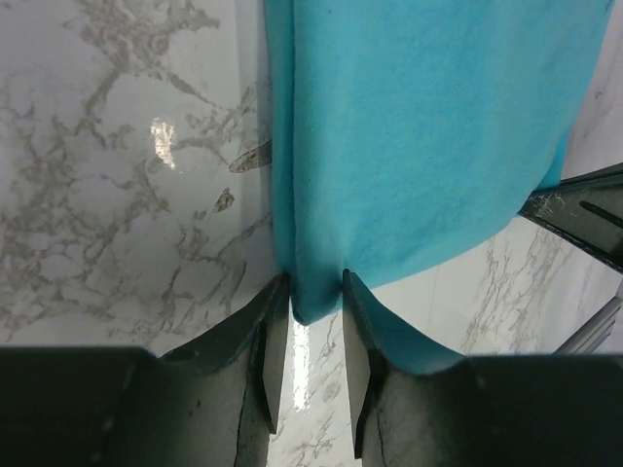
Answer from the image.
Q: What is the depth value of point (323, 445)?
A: 21.4 cm
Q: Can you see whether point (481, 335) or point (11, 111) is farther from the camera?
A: point (481, 335)
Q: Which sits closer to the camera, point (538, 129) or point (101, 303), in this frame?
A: point (101, 303)
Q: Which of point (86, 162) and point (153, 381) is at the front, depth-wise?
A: point (153, 381)
